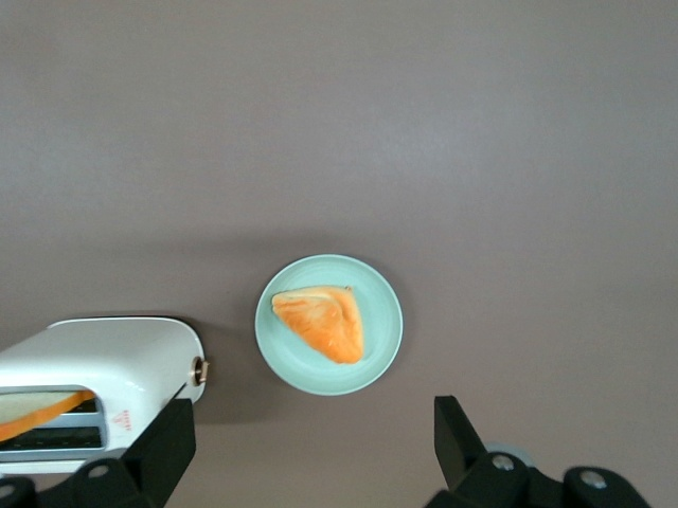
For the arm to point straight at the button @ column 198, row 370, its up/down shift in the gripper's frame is 15.3 cm down.
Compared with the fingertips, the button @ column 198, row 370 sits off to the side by 18.8 cm to the left.
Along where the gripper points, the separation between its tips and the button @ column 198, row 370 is 37.5 cm.
